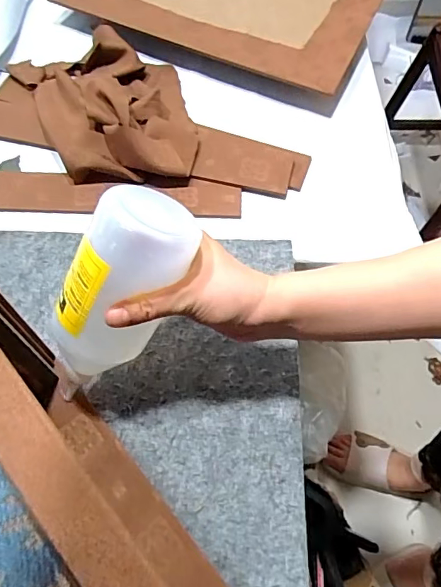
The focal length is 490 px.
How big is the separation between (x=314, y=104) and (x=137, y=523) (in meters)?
0.51

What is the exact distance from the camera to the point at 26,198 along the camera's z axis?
541 millimetres

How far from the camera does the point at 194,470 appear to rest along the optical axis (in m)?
0.42

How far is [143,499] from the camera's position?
1.334ft

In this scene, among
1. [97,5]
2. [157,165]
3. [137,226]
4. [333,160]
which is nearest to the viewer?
[137,226]

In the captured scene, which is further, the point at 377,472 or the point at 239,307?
the point at 377,472

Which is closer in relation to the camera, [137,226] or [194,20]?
[137,226]

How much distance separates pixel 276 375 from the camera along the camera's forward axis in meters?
0.46

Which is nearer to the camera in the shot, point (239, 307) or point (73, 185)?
point (239, 307)

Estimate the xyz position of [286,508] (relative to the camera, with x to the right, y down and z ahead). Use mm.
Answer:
(54, 178, 414)

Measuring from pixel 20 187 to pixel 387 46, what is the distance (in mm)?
1602

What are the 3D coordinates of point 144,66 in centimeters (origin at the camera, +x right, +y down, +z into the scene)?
(-10.2, -30.5, 63.5)

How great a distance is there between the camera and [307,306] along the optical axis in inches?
14.12

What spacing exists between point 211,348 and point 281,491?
138 mm

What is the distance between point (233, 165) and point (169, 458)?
1.101ft

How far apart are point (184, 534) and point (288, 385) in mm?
152

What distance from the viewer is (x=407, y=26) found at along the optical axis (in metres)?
1.75

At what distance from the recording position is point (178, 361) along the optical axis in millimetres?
464

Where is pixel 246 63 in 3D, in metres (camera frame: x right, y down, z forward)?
(0.033, -0.295, 0.609)

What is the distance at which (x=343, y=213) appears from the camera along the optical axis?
2.933 feet

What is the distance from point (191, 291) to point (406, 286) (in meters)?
0.15

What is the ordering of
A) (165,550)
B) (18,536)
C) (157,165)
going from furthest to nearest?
1. (157,165)
2. (165,550)
3. (18,536)

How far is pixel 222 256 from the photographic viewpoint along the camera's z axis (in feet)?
1.24
